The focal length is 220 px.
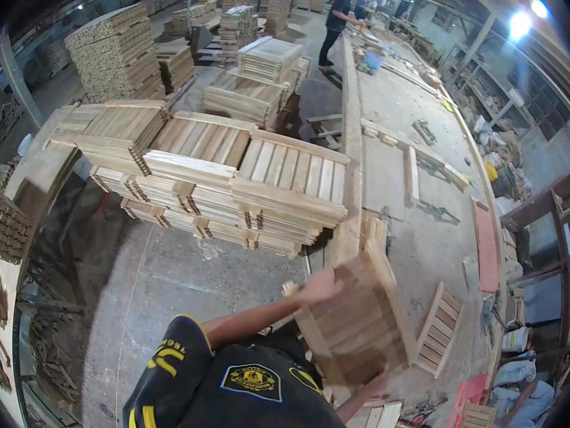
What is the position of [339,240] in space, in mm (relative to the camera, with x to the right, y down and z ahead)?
(212, 102, 824)

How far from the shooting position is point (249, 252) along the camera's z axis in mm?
1475

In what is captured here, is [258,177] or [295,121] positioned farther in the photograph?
[295,121]

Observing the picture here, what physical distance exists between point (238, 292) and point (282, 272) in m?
0.329

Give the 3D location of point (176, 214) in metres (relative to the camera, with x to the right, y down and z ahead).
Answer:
(-0.631, -0.003, 1.164)

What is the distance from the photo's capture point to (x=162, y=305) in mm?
1229

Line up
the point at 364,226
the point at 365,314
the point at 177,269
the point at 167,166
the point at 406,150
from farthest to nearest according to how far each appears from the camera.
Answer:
the point at 177,269 → the point at 406,150 → the point at 364,226 → the point at 167,166 → the point at 365,314

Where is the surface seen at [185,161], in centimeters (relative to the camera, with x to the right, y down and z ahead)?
(-37.6, -20.4, 75.6)

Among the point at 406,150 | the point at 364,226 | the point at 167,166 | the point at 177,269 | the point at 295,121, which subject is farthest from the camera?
the point at 295,121

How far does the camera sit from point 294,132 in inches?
76.98

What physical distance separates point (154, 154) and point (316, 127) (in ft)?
5.378

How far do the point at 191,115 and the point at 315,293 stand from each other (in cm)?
89.2

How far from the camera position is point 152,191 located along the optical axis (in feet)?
2.871

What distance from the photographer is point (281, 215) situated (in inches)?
33.70

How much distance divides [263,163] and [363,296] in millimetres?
580

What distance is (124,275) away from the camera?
120.6 cm

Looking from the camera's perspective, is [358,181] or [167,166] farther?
[358,181]

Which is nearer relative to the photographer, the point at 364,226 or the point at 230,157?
the point at 230,157

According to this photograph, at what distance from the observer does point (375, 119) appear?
123.2 centimetres

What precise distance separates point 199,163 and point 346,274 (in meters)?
0.630

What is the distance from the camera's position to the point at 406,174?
1.084 m

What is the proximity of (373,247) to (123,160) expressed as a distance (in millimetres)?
952

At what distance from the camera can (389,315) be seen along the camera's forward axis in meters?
0.528
